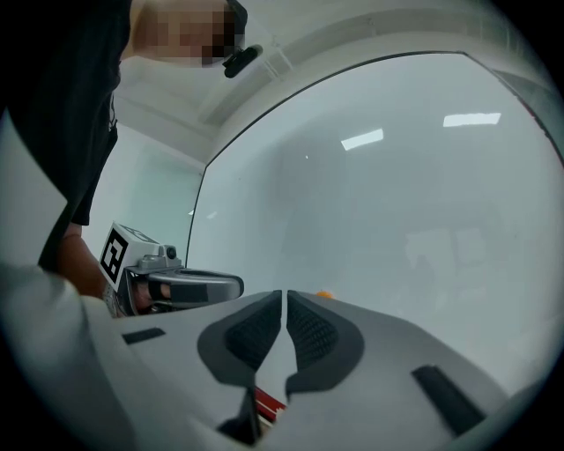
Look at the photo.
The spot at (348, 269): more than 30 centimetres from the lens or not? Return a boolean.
false
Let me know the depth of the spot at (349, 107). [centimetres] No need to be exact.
About 21 centimetres from the camera.
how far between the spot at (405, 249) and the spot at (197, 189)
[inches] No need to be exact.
Estimated: 86 inches.
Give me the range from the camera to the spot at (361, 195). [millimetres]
It's about 176 millimetres away.
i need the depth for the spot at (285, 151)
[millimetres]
Roughly 296 millimetres.
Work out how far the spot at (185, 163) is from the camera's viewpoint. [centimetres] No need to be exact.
Maybe 163 centimetres.
